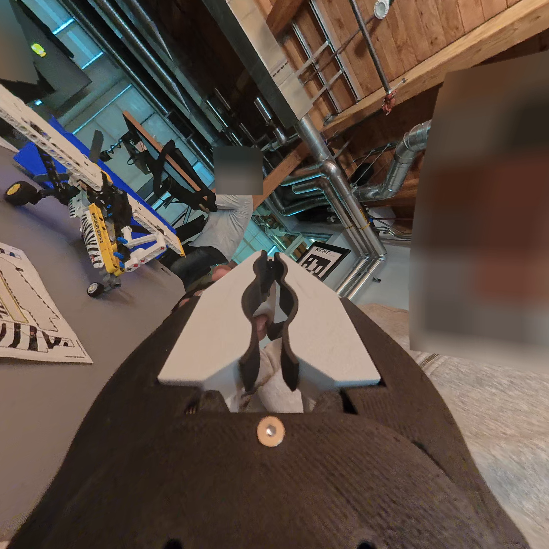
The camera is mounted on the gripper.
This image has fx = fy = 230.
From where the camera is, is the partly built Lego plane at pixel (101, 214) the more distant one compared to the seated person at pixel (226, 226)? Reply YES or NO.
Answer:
NO.
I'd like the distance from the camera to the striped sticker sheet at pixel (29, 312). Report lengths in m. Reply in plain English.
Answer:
The striped sticker sheet at pixel (29, 312) sits 0.15m from the camera.
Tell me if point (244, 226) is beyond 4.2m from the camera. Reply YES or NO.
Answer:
NO.
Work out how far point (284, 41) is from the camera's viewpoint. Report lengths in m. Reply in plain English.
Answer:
The z-distance from the camera to point (284, 41) is 2.78m.
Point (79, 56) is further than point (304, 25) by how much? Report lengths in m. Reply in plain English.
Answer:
The camera's distance to point (79, 56) is greater than its distance to point (304, 25) by 2.18m.
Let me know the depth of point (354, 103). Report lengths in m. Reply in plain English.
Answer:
Point (354, 103) lies at roughly 2.91m from the camera.
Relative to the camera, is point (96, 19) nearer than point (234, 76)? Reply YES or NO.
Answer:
NO.
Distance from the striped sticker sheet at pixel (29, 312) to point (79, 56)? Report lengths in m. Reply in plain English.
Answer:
The distance from point (79, 56) to the striped sticker sheet at pixel (29, 312) is 7.52m.
